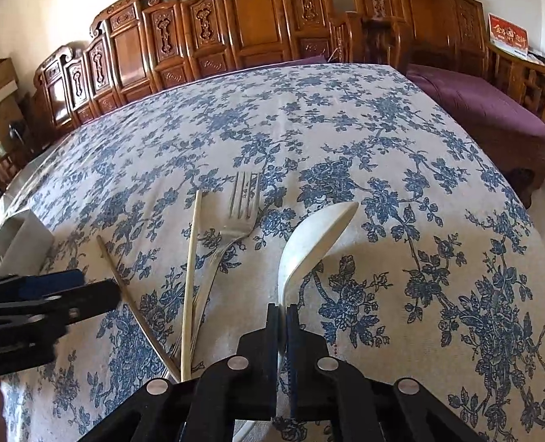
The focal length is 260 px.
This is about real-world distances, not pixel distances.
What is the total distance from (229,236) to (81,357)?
15.4 cm

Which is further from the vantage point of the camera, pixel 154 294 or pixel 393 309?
pixel 154 294

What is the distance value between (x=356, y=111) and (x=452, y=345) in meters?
0.295

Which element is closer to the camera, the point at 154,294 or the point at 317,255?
the point at 317,255

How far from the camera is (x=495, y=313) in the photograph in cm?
10.8

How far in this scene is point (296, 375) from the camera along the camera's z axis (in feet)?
0.234

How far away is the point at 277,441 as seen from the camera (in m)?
0.091

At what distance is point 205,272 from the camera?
17.0 centimetres

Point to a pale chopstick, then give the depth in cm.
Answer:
(190,277), 16.4 cm

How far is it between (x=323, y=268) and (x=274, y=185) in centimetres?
9.2

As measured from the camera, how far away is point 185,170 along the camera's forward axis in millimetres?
268

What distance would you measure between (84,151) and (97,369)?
502 millimetres

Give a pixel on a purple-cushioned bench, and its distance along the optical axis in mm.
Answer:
(481, 101), 538 mm

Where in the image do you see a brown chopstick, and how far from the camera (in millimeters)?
(133,302), 163 millimeters

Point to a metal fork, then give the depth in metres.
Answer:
(237, 222), 0.198 metres

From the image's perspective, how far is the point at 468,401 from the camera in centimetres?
8.0

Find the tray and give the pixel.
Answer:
(19, 239)

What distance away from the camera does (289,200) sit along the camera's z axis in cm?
20.4

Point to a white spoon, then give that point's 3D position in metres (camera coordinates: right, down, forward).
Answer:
[312,239], at (0.020, 0.009, 0.129)

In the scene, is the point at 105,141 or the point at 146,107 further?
the point at 146,107

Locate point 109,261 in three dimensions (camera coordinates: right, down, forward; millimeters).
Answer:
(-147, 32, 196)

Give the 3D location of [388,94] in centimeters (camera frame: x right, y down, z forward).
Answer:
(18.0, -20.7, 34.8)

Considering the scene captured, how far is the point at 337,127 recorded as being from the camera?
279 mm
